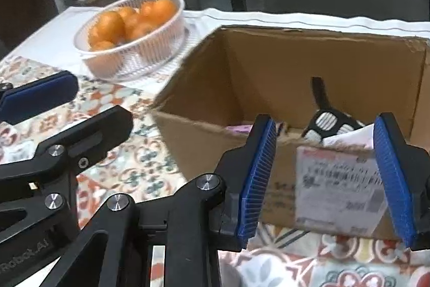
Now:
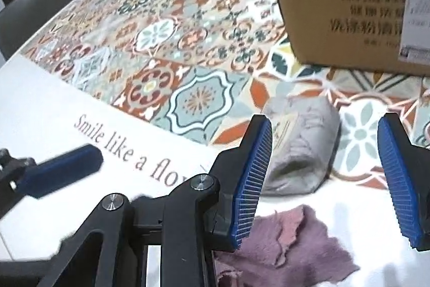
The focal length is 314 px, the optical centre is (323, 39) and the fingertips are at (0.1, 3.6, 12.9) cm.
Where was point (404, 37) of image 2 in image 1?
[298, 212]
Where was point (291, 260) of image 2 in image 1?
out of view
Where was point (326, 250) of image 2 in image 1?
out of view
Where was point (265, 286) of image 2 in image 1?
out of view
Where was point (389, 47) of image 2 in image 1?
[285, 215]
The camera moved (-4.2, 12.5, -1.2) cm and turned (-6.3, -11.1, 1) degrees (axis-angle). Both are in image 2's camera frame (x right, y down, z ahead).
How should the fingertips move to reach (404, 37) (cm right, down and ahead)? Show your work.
In image 1: (298, 212)
Lens distortion: too large to triangulate
Depth by eye ~ 27.2 cm
Right of the camera ~ 7.2 cm
Down from the camera ~ -0.2 cm
From the fingertips = (right, down, depth) - fingertips = (7.2, -0.2, 27.2) - (0.1, 3.6, 12.9) = (7.1, -3.8, 14.3) cm
Between the fingers? no
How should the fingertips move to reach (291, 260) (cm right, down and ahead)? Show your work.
In image 1: out of view, so can't triangulate
Depth by eye ~ 17.0 cm
Right of the camera ~ -2.1 cm
Down from the camera ~ 14.7 cm
From the fingertips = (right, down, depth) - fingertips = (-2.1, 14.7, 17.0) - (0.1, 3.6, 12.9) = (-2.2, 11.1, 4.1) cm
Between the fingers? no
